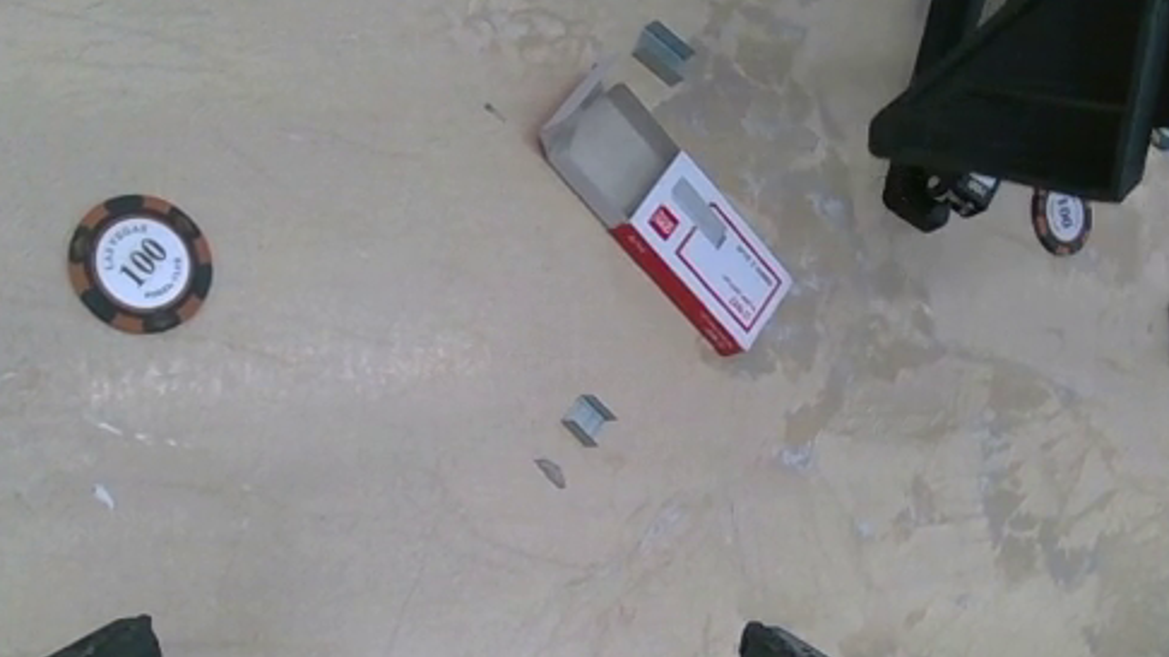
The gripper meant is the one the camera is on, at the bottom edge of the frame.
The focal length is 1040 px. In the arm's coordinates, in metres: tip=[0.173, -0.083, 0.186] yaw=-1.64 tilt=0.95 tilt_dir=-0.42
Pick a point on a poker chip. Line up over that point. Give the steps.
Poker chip: at (138, 241)
Spot straight below the gripper: (211, 568)
Offset right in the image ≈ -0.024 m
Offset up in the image ≈ 0.095 m
Image right, in the arm's axes = (cos(yaw), sin(yaw)) = (cos(-1.64), sin(-1.64)) = (-0.069, -0.998)
Image up, in the arm's axes = (-sin(yaw), cos(yaw)) = (0.998, -0.069)
Move = offset right × image right + offset up × image up = -0.024 × (-0.069, -0.998) + 0.095 × (0.998, -0.069) = (0.096, 0.017) m
Target = tip + move = (0.173, -0.083) + (0.096, 0.017) = (0.269, -0.066) m
Distance to move = √(0.096² + 0.017²) = 0.097 m
Lined up to begin with (within 0.02 m)? 0.097 ≥ 0.02, so no
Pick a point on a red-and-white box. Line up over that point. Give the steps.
Red-and-white box: at (619, 162)
Spot straight below the gripper: (211, 568)
Offset right in the image ≈ 0.137 m
Offset up in the image ≈ 0.141 m
Image right, in the arm's axes = (cos(yaw), sin(yaw)) = (cos(-1.64), sin(-1.64)) = (-0.069, -0.998)
Image up, in the arm's axes = (-sin(yaw), cos(yaw)) = (0.998, -0.069)
Move = offset right × image right + offset up × image up = 0.137 × (-0.069, -0.998) + 0.141 × (0.998, -0.069) = (0.131, -0.146) m
Target = tip + move = (0.173, -0.083) + (0.131, -0.146) = (0.304, -0.229) m
Distance to move = √(0.131² + (-0.146)²) = 0.196 m
Lined up to begin with (within 0.02 m)? 0.196 ≥ 0.02, so no
